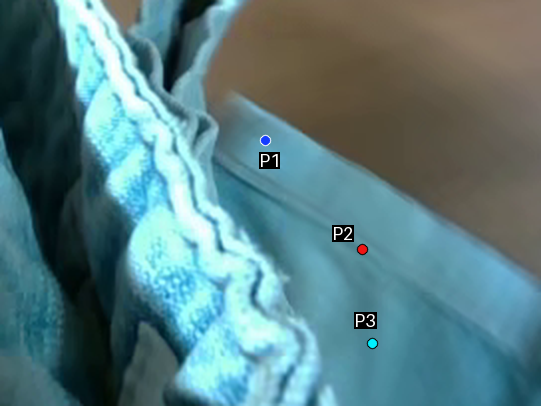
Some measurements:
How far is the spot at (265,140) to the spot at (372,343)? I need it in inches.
Somewhere around 4 inches.
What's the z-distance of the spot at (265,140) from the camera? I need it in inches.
Depth: 13 inches.
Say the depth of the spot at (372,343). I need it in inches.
The spot at (372,343) sits about 13 inches away.
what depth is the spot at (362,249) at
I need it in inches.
The camera is 13 inches from the spot at (362,249).
